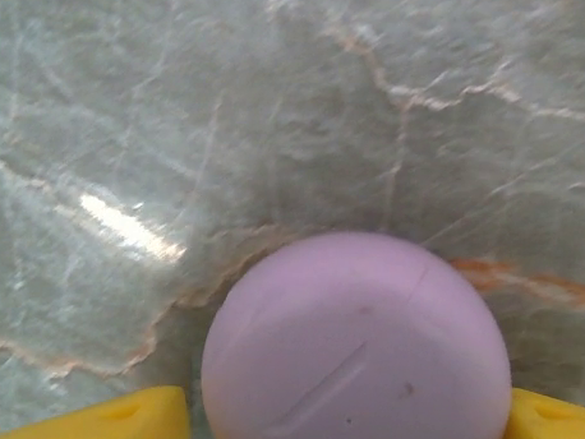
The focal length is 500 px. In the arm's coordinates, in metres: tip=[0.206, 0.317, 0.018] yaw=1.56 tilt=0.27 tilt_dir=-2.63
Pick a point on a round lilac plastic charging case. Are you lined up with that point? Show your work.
Round lilac plastic charging case: pixel (354, 372)
Going straight down, the gripper lands at: (335, 409)
Offset right in the picture ~ 0.005 m
Offset up in the picture ~ 0.017 m
Picture right, in the arm's axes = (cos(yaw), sin(yaw)) = (cos(1.56), sin(1.56)) = (0.011, 1.000)
Picture up, in the arm's axes = (-sin(yaw), cos(yaw)) = (-1.000, 0.011)
Move = offset right * picture right + offset up * picture up = 0.005 * (0.011, 1.000) + 0.017 * (-1.000, 0.011) = (-0.017, 0.005) m
Goal = tip + move = (0.206, 0.317) + (-0.017, 0.005) = (0.189, 0.322) m
Distance to move = sqrt((-0.017)**2 + 0.005**2) = 0.018 m
Lined up (within 0.02 m)? 0.018 < 0.02, so yes
